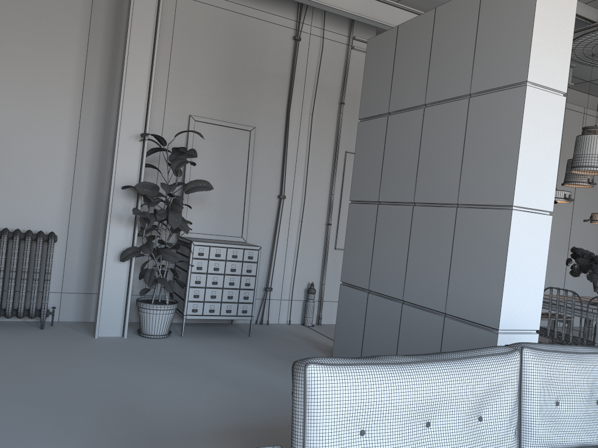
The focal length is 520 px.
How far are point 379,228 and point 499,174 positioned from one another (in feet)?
4.57

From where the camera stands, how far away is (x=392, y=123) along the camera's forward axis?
4.68m

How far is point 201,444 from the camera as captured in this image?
9.98ft

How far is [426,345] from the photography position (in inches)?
157

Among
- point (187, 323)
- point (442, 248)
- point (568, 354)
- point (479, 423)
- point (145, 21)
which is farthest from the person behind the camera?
point (187, 323)

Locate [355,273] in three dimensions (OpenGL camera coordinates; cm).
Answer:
(54, -48, -499)

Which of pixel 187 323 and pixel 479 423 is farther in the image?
pixel 187 323

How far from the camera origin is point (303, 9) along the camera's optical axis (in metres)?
6.60

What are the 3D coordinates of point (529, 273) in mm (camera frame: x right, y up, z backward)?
(1558, -337, -3494)

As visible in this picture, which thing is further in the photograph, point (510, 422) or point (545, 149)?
point (545, 149)

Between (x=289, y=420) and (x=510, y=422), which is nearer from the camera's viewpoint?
(x=510, y=422)

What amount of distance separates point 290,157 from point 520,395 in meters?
4.85

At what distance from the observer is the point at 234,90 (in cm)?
626

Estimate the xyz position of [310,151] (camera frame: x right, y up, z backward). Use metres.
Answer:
(0.15, 0.95, -6.76)

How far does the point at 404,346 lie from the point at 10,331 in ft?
12.1

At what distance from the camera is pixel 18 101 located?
5.28 metres

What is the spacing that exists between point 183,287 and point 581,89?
8.21 meters

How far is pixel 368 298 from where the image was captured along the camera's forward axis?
15.6 ft

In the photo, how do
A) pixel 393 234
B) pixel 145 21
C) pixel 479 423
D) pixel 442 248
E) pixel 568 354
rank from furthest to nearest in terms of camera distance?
1. pixel 145 21
2. pixel 393 234
3. pixel 442 248
4. pixel 568 354
5. pixel 479 423

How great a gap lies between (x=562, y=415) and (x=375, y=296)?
2.47 meters

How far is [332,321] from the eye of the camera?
7.06 m

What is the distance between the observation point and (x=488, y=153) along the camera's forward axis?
3.62m

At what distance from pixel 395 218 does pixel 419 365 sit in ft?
8.84
